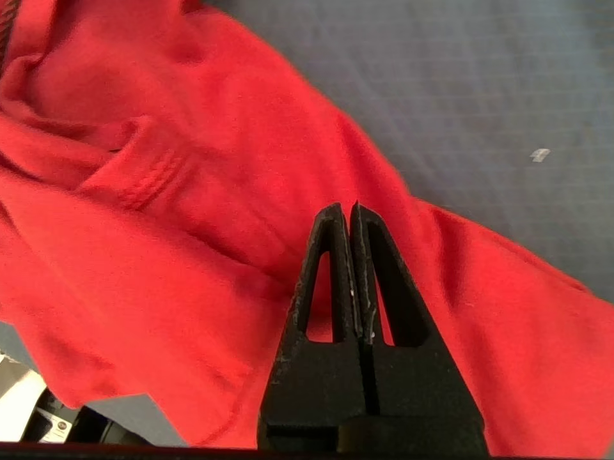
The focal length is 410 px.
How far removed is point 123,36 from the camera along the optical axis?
16.1 cm

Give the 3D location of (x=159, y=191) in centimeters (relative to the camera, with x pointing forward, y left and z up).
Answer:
(14.8, 5.3, 1.4)

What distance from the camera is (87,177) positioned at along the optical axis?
149mm

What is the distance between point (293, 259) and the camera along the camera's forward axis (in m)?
0.157

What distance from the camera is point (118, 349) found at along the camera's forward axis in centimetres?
15.2

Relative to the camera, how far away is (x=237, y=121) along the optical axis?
15.8 cm

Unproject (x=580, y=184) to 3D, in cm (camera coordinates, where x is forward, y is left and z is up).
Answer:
(17.5, -11.7, 1.9)

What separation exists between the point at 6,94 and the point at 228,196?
3.61 inches

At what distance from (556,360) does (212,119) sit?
159 millimetres

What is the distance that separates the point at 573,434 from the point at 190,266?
0.510 ft

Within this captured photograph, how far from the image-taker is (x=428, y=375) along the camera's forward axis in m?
0.077

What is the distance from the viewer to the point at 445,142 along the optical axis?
0.587 feet

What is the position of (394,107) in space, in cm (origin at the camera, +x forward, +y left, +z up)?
(18.0, -3.8, 5.3)

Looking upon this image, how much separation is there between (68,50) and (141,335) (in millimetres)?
113

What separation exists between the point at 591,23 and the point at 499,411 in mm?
160

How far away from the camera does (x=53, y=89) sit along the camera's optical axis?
6.28 inches

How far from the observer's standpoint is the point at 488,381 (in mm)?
153

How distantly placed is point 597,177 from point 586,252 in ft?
0.105
